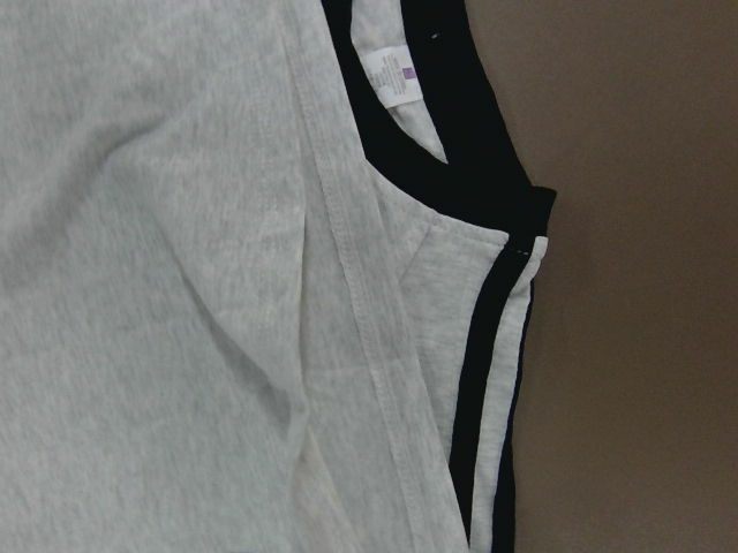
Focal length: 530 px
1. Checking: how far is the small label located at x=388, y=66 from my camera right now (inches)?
9.2 inches
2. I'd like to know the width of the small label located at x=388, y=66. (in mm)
20 millimetres
